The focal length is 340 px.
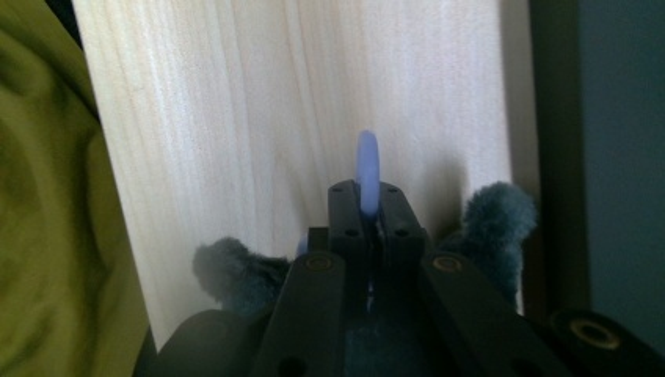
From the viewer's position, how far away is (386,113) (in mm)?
122

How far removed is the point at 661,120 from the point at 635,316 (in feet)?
0.228

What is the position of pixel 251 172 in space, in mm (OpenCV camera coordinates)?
(-31, -7, 133)

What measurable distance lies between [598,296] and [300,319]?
0.401ft

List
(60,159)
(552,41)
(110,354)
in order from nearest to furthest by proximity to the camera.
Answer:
(552,41), (60,159), (110,354)

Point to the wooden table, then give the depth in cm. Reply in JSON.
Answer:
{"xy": [298, 101], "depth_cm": 12.5}

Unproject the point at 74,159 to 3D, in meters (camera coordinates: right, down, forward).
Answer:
(-0.142, -0.017, 0.187)

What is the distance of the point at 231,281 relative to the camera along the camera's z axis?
0.129m

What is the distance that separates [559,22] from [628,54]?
26 millimetres

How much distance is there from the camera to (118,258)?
0.208 m

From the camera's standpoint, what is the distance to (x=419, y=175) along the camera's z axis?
12.4 cm

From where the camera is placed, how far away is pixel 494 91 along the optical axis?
0.377ft

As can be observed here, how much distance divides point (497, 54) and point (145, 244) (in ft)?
0.507

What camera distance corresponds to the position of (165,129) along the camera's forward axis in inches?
5.25

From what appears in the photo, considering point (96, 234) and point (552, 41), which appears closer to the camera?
point (552, 41)

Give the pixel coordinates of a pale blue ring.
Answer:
(366, 161)

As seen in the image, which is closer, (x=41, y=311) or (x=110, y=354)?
(x=41, y=311)

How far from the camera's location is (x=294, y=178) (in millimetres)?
131

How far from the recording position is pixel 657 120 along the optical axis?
109 millimetres
